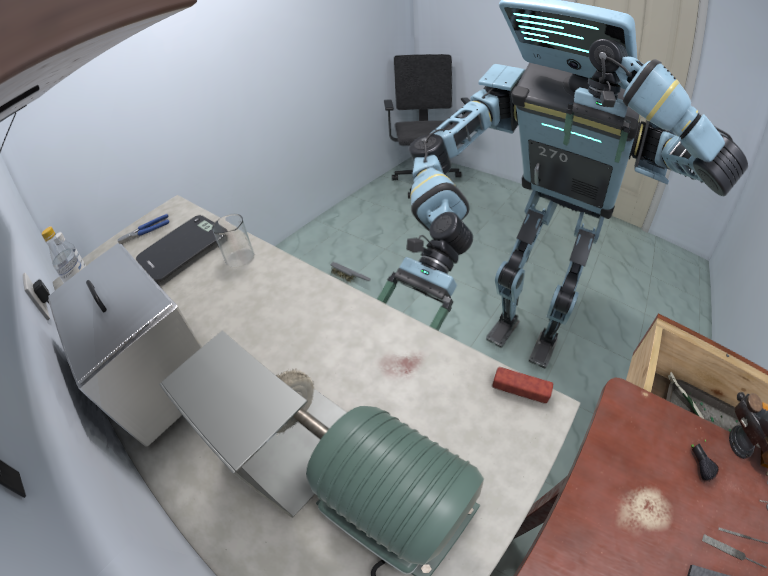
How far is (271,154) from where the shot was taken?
200.1 cm

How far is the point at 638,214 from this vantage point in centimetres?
224.7

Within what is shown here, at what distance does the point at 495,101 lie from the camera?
940 millimetres

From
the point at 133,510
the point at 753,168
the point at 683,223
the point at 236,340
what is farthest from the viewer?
the point at 683,223

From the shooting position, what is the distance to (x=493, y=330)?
1.705m

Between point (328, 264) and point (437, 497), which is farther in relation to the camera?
point (328, 264)

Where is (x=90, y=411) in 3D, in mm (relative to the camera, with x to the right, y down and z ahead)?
(-463, 195, 435)

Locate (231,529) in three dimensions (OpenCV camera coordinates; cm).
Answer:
(-19.8, 31.4, 38.3)

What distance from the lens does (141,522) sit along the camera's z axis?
295 mm

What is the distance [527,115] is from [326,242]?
163.1 cm

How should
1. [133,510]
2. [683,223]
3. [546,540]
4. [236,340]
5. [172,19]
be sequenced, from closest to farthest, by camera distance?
[133,510]
[546,540]
[236,340]
[172,19]
[683,223]

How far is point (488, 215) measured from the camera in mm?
2450

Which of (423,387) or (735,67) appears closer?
(423,387)

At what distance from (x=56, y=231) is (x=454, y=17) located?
9.245ft

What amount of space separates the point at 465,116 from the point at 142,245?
0.971 metres

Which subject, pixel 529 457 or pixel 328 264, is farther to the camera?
pixel 328 264

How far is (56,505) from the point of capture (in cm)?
16.9

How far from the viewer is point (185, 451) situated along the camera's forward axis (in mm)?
463

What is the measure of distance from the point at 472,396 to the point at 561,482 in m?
0.360

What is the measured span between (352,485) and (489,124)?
1.006 m

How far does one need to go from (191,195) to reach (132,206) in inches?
13.01

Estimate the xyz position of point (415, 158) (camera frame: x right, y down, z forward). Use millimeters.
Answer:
(80, -330, 904)

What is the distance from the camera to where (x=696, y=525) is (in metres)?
0.343
